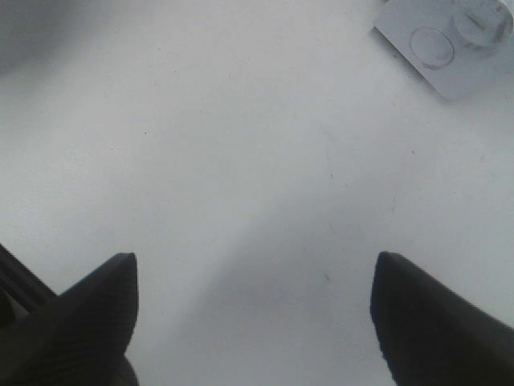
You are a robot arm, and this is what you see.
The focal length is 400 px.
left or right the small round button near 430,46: Right.
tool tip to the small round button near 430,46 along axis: 8.5 in.
